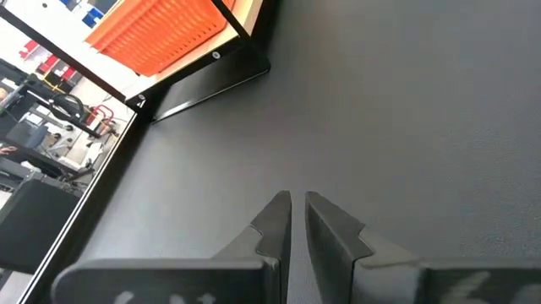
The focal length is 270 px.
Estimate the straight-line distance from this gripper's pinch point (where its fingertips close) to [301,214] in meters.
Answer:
0.052

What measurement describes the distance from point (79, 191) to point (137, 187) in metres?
2.757

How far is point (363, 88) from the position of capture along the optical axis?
0.184 m

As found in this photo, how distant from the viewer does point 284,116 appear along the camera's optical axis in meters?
0.218

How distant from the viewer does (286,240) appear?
2.68 inches

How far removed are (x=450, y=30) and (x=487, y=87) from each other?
5.4 cm

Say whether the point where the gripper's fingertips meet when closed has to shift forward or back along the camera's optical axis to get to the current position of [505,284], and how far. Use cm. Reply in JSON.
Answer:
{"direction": "back", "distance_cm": 7.4}

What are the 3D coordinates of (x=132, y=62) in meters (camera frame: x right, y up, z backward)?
(-0.165, 0.109, -0.318)

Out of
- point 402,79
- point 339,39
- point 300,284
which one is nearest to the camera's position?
point 300,284

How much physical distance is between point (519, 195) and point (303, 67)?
17.7cm

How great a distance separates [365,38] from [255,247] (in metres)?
0.201

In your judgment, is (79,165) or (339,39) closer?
(339,39)

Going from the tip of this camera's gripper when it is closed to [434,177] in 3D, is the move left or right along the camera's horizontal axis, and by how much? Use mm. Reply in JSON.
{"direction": "right", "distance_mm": 65}

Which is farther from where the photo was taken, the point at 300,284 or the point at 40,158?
the point at 40,158

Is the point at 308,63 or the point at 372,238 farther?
the point at 308,63

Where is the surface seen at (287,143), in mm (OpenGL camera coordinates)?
(11, 8, -197)

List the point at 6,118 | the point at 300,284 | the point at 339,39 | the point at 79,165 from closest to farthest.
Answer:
1. the point at 300,284
2. the point at 339,39
3. the point at 6,118
4. the point at 79,165

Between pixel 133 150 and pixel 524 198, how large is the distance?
386mm

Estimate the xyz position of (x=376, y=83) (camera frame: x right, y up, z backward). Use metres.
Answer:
(0.068, 0.047, -0.180)

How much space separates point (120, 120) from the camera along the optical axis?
134.62 inches

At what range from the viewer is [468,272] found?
0.035m

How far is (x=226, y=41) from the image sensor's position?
25.2 centimetres

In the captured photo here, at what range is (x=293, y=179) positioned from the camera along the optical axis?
0.176 m

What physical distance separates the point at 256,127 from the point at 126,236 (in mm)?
162

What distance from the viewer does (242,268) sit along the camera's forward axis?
0.034 meters

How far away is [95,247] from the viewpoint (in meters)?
0.282

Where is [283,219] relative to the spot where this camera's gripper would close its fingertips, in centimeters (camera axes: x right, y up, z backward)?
(-0.7, 0.1, 3.2)
